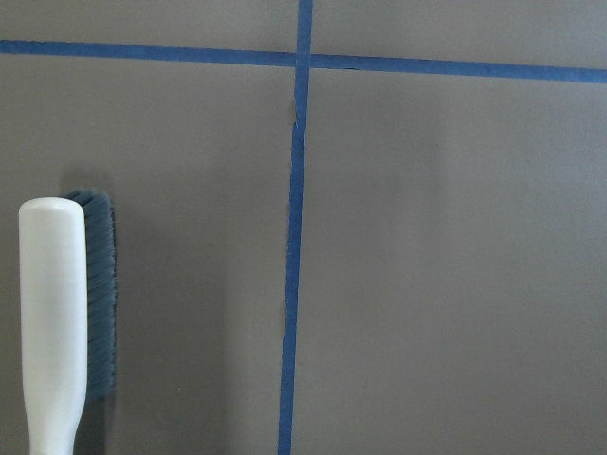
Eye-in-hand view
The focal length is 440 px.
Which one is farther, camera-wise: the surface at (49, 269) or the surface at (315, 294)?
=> the surface at (315, 294)
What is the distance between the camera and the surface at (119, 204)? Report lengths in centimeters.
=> 32cm
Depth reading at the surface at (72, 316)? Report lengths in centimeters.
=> 27cm
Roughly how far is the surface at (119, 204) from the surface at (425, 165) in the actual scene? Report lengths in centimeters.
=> 23cm
